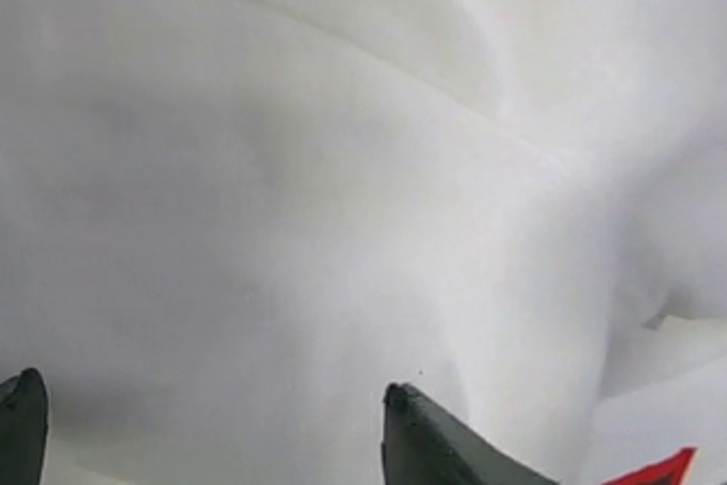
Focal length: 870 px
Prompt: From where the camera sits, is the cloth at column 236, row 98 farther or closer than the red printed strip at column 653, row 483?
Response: Closer

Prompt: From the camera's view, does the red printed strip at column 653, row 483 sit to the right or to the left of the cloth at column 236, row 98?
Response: Right

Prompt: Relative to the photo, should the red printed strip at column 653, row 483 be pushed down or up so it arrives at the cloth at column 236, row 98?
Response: Up

